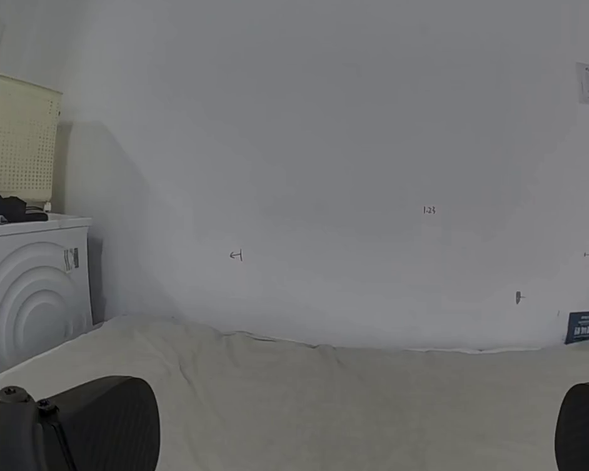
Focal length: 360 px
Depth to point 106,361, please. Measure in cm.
86 cm

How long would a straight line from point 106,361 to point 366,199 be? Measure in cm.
92 cm

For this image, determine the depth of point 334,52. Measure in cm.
111 cm

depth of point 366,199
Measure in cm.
113 cm

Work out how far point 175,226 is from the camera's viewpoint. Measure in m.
1.30 m

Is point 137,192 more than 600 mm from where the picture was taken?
Yes

